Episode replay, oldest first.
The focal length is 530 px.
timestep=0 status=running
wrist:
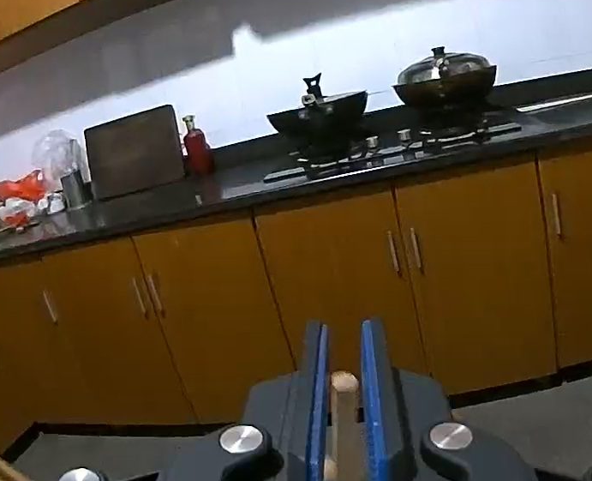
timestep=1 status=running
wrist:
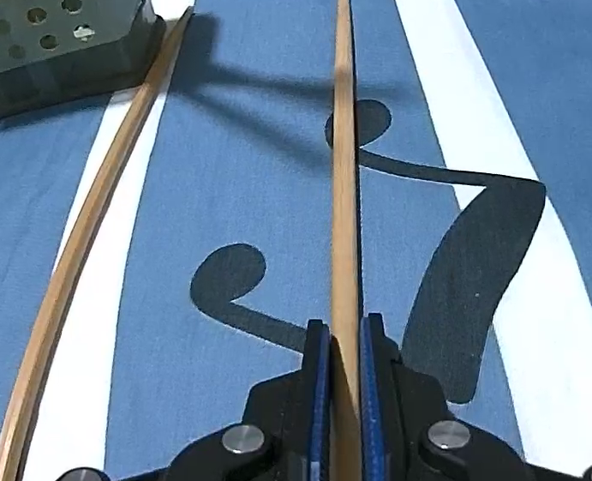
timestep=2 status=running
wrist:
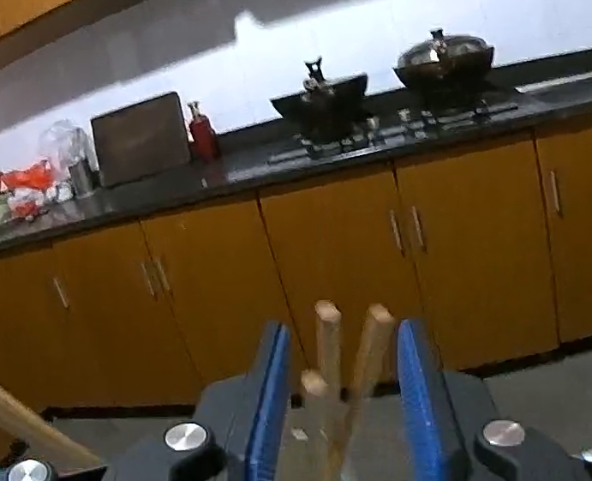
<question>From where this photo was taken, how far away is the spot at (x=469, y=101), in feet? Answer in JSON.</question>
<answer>{"estimate_ft": 5}</answer>
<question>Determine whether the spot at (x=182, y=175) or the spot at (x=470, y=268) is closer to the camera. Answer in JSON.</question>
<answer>{"estimate": "spot at (x=470, y=268)"}</answer>
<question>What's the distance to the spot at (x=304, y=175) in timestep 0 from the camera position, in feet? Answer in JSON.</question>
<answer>{"estimate_ft": 5}</answer>
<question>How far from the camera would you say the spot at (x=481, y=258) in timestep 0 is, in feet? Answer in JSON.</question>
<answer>{"estimate_ft": 4}</answer>
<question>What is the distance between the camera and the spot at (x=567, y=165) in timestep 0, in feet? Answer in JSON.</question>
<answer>{"estimate_ft": 4}</answer>
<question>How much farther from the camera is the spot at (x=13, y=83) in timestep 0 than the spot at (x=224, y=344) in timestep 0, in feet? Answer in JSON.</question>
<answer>{"estimate_ft": 2}</answer>
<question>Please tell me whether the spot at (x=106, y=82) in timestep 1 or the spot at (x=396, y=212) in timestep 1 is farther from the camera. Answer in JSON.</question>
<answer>{"estimate": "spot at (x=106, y=82) in timestep 1"}</answer>
